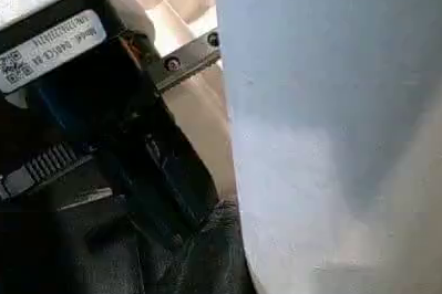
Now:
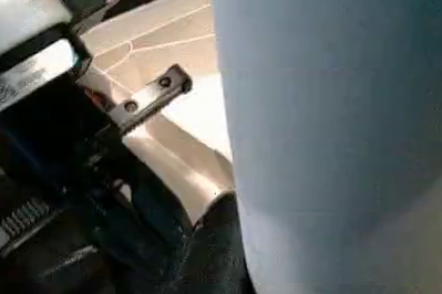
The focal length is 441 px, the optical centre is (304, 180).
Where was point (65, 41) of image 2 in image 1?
[92, 12]
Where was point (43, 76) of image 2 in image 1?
[65, 53]
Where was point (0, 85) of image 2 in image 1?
[13, 61]
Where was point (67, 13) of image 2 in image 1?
out of view
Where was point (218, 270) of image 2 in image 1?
on the gripper
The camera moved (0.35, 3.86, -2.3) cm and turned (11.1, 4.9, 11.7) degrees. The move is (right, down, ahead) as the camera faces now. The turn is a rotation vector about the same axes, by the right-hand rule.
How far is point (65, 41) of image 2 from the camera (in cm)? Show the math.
In image 1: (92, 12)
Lens distortion: small
Corrected for the turn = (92, 12) rotated by (-11.1, -4.9, -11.7) degrees = (33, 147)
Disparity in y = 147 - 41 = 106 px
Pixels from centre = 147 - 180 = -33 px
Depth = (focal length * move down - pixels from centre * move ahead) / disparity = (441 * 3.86 - (-33) * (-2.3)) / 106 = (1702.26 - 75.9) / 106 = 1626.36 / 106 = 15.3 cm
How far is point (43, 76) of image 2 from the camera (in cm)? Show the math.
In image 1: (65, 53)
Lens distortion: small
Corrected for the turn = (65, 53) rotated by (-11.1, -4.9, -11.7) degrees = (8, 192)
Disparity in y = 192 - 76 = 116 px
Pixels from centre = 192 - 180 = 12 px
Depth = (focal length * move down - pixels from centre * move ahead) / disparity = (441 * 3.86 - 12 * (-2.3)) / 116 = (1702.26 - (-27.6)) / 116 = 1729.86 / 116 = 14.9 cm
